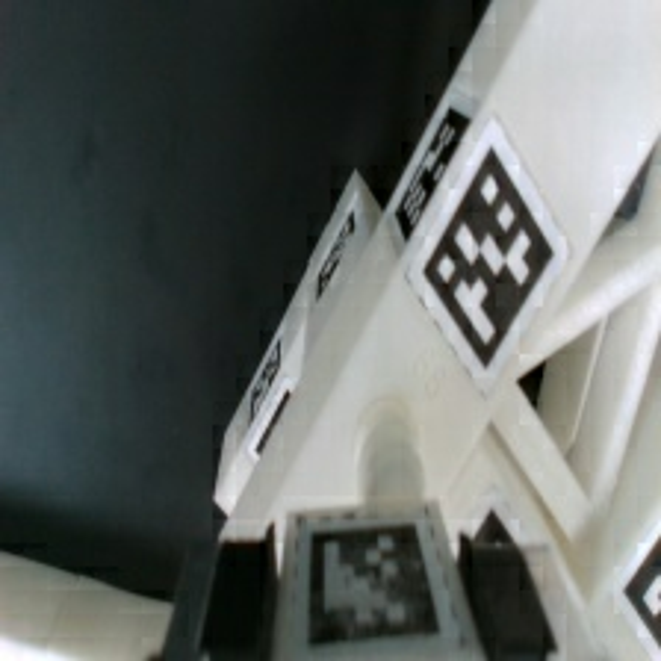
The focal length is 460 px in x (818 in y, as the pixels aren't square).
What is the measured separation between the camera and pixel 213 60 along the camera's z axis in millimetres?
188

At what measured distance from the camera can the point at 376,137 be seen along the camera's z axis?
19.5cm

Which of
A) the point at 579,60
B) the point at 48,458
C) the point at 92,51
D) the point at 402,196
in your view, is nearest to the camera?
the point at 579,60

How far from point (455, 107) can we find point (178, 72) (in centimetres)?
12.4

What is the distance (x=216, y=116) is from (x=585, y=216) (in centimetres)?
14.2

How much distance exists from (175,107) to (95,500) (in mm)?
114

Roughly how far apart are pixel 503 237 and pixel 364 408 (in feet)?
0.12

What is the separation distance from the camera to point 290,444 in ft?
0.38

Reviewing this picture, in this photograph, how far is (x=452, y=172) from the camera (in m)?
0.10

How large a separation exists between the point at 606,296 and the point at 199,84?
0.15 meters

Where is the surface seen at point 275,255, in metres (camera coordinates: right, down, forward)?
(-0.026, -0.017, 0.203)

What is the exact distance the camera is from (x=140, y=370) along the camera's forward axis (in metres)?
0.21

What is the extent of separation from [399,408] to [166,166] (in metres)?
0.13

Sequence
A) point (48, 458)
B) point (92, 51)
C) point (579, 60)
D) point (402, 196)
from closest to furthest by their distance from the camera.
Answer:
1. point (579, 60)
2. point (402, 196)
3. point (92, 51)
4. point (48, 458)

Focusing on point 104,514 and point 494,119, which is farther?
point 104,514

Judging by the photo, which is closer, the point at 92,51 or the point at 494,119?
the point at 494,119

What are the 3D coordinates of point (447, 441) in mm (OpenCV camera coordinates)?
(26, 15, 108)

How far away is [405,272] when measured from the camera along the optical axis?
10.1cm

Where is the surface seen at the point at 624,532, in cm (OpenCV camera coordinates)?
(7.7, 3.1, 12.4)

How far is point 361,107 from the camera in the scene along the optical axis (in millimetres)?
193

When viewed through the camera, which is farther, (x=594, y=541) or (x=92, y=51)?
(x=92, y=51)

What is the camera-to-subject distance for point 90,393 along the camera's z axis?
8.40 inches

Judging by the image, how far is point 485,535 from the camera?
10.8 cm
